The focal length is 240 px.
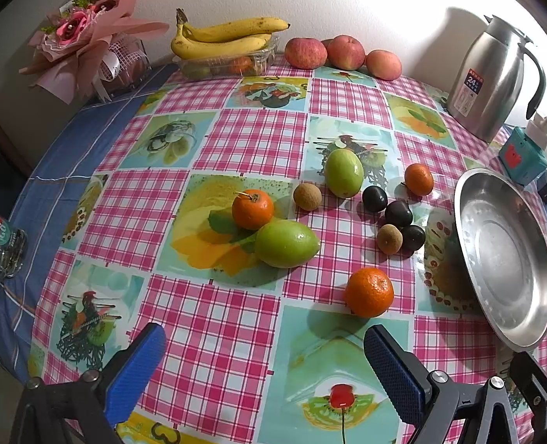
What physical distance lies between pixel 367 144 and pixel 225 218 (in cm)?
19.8

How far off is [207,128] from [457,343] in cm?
38.3

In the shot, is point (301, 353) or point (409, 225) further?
point (409, 225)

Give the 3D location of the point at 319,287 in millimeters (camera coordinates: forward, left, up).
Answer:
(190, -38, -54)

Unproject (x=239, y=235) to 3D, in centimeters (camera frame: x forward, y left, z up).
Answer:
(21.7, 3.1, -1.2)

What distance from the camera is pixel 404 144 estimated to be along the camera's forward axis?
280 millimetres

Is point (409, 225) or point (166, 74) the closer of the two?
point (409, 225)

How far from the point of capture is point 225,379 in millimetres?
148

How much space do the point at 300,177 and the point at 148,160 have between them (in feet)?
0.639

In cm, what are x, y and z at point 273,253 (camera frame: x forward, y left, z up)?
(17.7, 0.0, -2.3)

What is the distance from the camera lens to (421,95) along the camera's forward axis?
36.7 cm

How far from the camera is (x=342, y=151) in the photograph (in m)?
0.221

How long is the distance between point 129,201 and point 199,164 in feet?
0.309

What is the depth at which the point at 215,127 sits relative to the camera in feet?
0.981

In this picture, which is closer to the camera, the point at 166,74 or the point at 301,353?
the point at 301,353

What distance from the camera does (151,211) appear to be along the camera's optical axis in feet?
0.771

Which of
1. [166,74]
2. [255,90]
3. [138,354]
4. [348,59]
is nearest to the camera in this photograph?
[138,354]

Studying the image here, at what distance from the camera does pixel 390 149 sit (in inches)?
10.72

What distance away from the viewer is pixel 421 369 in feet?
0.203

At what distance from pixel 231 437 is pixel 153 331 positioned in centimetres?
11.8

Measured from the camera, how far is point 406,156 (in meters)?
0.266

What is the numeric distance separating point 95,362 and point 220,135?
0.294 m

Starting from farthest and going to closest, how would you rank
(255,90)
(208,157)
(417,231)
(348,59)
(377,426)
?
(348,59) → (255,90) → (208,157) → (417,231) → (377,426)
